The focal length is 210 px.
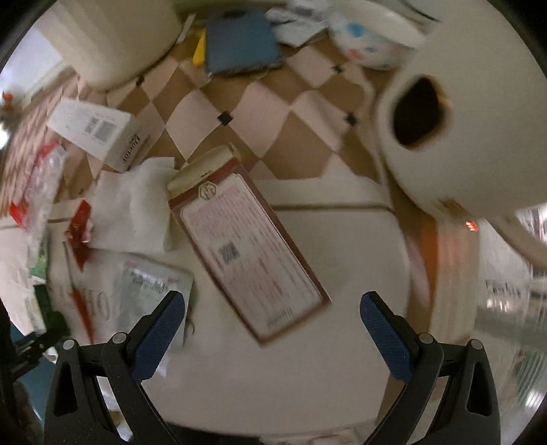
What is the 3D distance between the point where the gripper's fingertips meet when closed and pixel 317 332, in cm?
4.8

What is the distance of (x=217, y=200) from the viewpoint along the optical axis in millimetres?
134

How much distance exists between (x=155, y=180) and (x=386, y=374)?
9.89 inches

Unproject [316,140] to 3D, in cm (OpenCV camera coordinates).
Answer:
(3.5, -7.1, 15.2)

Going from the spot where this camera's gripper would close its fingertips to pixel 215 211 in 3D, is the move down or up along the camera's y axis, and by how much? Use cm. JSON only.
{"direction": "up", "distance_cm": 4.9}

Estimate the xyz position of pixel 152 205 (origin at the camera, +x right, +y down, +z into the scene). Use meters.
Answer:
(-0.091, -0.020, 0.143)

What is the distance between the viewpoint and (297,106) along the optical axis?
0.515 ft

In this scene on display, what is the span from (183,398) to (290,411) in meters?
0.095

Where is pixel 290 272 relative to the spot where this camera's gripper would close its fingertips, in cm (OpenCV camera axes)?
(1.1, -1.1, 0.1)

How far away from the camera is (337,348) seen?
0.135 m

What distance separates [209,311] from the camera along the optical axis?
0.140m

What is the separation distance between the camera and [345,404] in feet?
0.425

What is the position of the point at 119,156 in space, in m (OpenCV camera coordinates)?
(-0.142, -0.070, 0.151)

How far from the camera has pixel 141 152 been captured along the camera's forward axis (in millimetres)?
168

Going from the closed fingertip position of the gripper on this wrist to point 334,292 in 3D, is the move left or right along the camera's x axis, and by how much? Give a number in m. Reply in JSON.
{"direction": "right", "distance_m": 0.043}

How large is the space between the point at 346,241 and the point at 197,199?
0.105 metres

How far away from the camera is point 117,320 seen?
136 millimetres

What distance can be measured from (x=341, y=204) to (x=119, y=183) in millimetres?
182

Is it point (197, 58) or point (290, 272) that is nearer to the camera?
point (290, 272)

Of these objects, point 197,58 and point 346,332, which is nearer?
point 346,332

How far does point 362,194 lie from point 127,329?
22.0 cm

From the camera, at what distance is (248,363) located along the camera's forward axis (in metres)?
0.135

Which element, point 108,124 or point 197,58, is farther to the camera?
point 197,58

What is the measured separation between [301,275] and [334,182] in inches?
2.80

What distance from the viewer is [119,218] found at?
14.2 cm
